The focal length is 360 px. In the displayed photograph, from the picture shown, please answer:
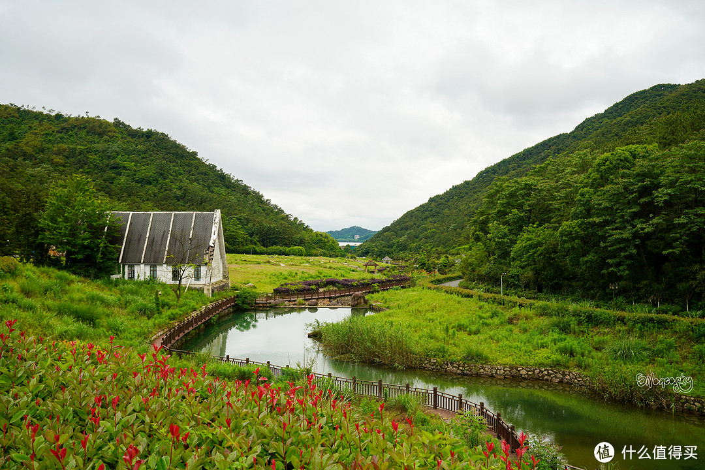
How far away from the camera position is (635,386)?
496 inches

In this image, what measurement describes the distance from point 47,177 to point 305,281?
3820 cm

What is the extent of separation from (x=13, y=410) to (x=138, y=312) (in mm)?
16181

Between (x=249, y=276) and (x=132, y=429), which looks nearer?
(x=132, y=429)

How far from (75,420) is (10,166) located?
60.2 metres

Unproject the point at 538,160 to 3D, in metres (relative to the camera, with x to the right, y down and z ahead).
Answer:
(38.37, -15.39, 73.12)

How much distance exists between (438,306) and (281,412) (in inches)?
862

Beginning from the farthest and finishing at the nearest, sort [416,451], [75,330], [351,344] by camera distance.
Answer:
[351,344] > [75,330] > [416,451]

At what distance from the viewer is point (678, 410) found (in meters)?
11.8

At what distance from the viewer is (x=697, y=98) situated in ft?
144

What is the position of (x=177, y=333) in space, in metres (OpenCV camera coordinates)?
(-8.77, 4.92, 17.78)

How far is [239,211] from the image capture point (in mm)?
77625

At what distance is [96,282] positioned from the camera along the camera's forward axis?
68.4ft

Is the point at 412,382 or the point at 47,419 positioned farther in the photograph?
the point at 412,382

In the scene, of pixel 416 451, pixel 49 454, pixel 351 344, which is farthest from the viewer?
pixel 351 344

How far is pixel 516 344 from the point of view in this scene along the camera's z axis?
54.5 ft

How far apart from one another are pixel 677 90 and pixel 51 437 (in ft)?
257

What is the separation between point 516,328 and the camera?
18953mm

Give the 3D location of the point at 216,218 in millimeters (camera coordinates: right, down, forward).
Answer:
(-11339, -1387, 29594)

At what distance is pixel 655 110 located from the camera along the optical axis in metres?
48.1

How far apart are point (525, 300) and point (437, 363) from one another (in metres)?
8.68

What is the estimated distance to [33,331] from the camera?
9.39m
